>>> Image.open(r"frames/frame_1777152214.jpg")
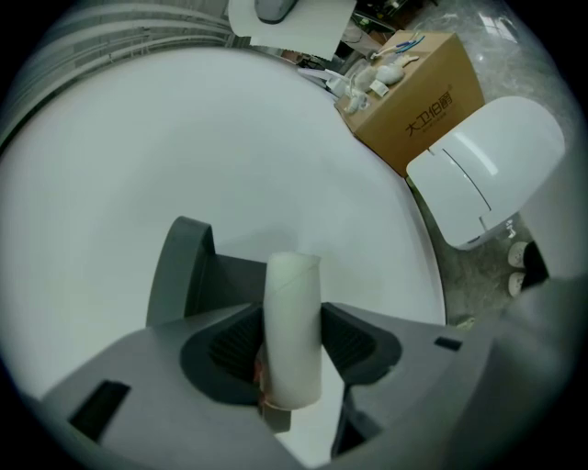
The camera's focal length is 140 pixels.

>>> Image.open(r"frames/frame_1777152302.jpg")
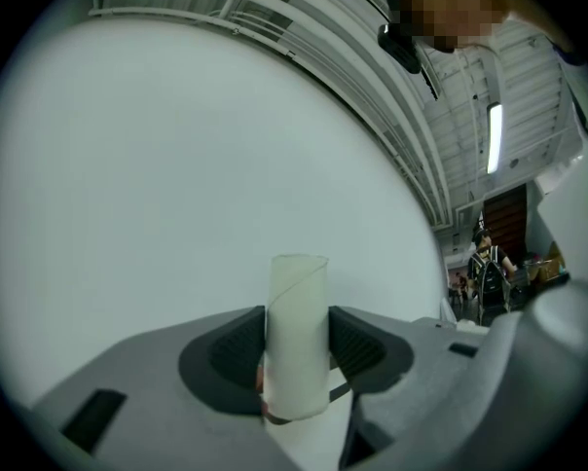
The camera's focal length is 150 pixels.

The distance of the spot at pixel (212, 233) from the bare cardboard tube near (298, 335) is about 16.1 cm.
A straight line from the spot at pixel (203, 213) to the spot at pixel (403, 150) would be 179.0 cm long.
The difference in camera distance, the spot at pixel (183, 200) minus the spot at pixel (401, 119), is -67.7 cm.
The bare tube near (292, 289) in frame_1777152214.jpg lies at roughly 8.8 cm from the camera.
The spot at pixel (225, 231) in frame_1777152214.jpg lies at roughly 14.5 cm from the camera.
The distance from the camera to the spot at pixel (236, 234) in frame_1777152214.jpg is 14.9 cm.
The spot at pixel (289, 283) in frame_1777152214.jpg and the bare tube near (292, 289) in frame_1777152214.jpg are 0.5 cm apart.
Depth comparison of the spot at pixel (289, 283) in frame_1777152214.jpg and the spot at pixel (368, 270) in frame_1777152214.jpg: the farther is the spot at pixel (368, 270) in frame_1777152214.jpg.
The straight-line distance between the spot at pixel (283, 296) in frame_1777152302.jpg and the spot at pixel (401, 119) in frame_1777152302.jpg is 154.7 cm.
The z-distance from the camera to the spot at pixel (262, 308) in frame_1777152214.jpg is 9.1 cm.
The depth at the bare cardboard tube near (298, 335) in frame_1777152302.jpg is 9.4 cm.
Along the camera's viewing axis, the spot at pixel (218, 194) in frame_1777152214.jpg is 15.1 cm out.
